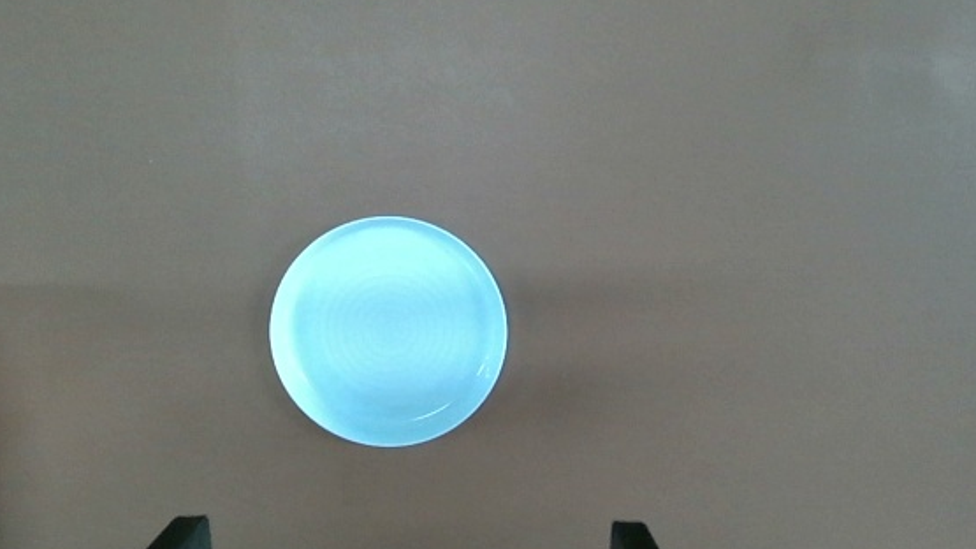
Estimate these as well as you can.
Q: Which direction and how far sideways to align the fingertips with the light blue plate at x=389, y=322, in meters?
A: I'd say 0.043 meters left.
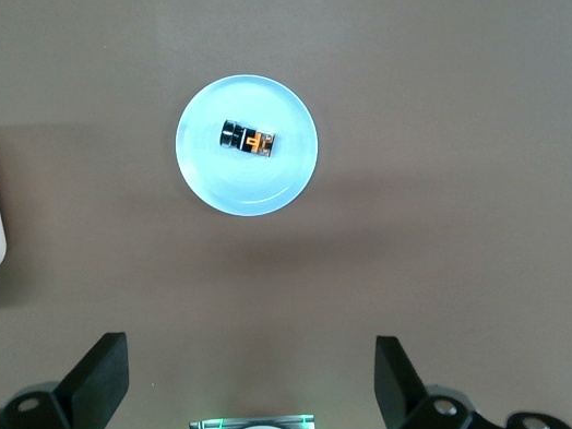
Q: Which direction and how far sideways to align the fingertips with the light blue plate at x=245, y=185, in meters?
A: I'd say 0.037 meters left.
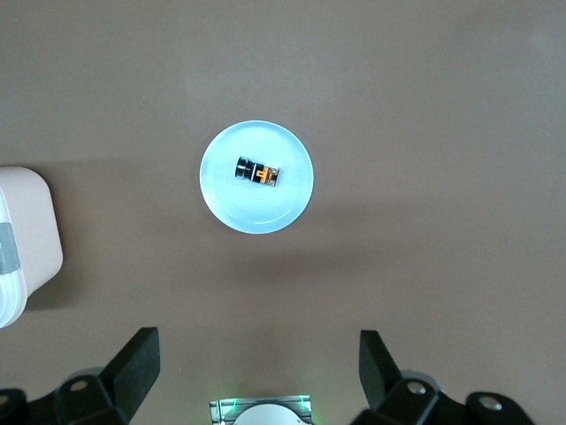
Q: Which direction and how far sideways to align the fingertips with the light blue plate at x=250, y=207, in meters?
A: I'd say 0.044 meters left.
